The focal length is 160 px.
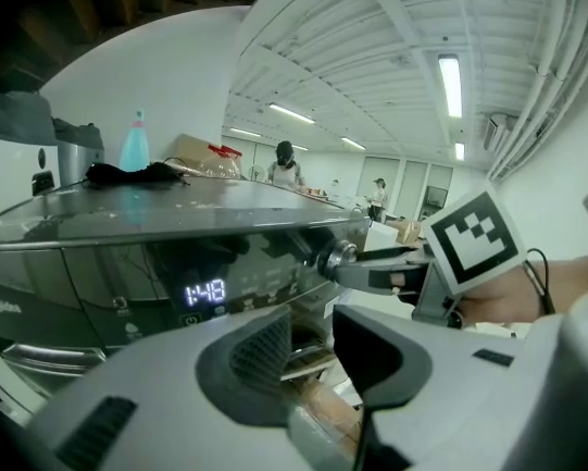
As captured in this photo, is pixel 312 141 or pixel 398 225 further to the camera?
pixel 312 141

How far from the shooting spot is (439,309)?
97 mm

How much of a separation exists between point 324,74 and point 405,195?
4053 mm

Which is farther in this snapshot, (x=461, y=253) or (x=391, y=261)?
(x=391, y=261)

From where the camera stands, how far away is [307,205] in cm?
29.0

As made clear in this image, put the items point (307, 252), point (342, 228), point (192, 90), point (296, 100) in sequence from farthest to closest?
point (296, 100), point (192, 90), point (342, 228), point (307, 252)

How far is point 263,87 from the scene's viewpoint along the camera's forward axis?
2538mm

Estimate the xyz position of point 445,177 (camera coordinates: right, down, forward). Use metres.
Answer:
(4.461, -1.685, 3.547)

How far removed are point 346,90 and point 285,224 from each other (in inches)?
131.00

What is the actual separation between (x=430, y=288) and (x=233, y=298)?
0.167 meters

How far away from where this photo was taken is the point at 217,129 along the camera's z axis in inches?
68.44

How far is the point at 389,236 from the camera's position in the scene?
2.501 metres

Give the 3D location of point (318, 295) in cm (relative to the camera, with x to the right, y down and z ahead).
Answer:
(3.5, 8.7, 23.0)

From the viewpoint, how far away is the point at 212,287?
0.127 meters

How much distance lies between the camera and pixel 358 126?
3550 millimetres

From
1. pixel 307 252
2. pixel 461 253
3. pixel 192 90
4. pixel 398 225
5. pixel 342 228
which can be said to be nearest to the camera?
pixel 461 253

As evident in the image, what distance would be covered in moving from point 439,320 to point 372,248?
279.1 cm

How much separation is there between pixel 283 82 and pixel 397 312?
393.3 centimetres

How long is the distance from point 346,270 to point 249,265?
0.105m

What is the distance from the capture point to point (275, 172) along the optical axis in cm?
171.4

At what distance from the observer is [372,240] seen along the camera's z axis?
2598 mm

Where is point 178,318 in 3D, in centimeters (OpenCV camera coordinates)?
(-9.5, 6.8, 11.5)

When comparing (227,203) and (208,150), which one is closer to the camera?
(227,203)
